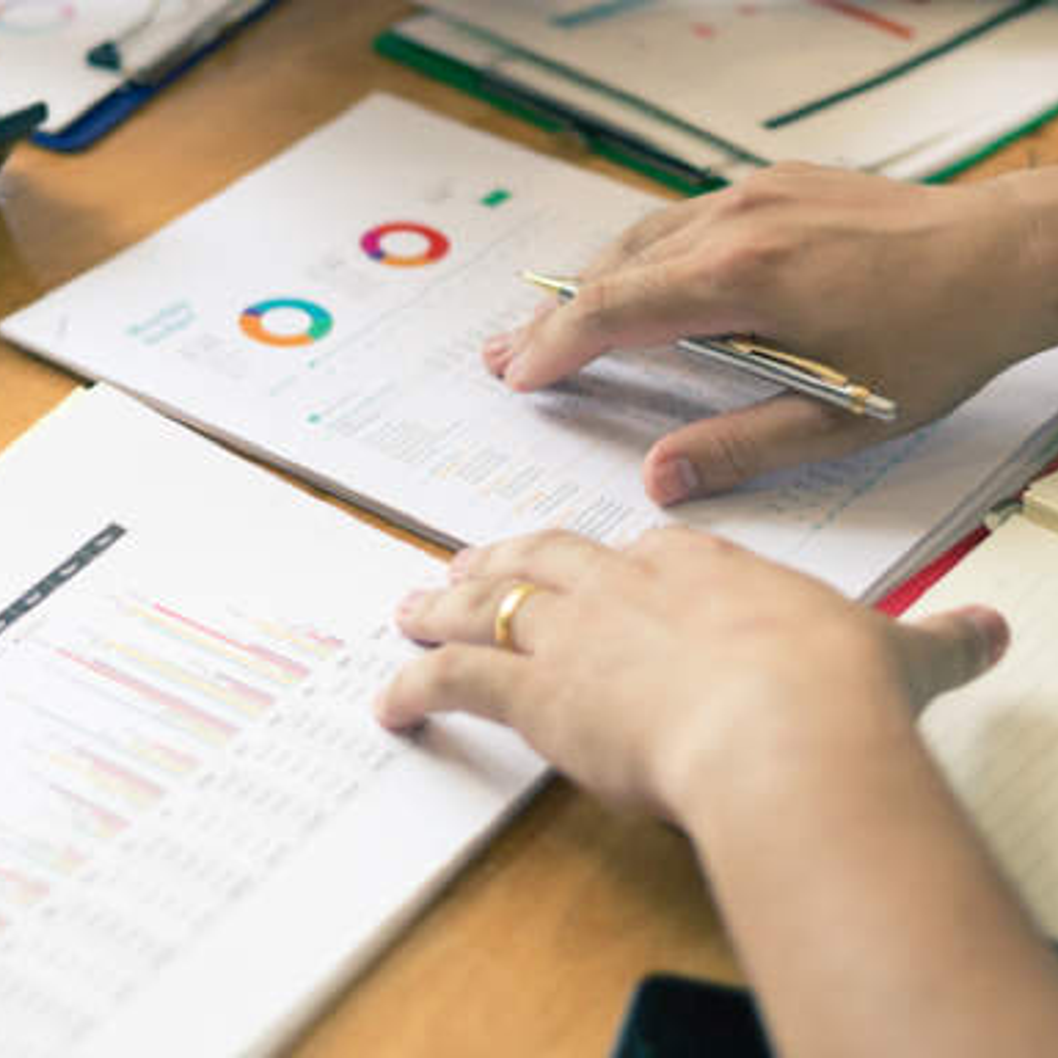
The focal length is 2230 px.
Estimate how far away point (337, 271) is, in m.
0.699
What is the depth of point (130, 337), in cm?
67.3
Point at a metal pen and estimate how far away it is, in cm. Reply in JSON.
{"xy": [761, 362], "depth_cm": 61.5}
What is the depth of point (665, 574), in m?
0.536
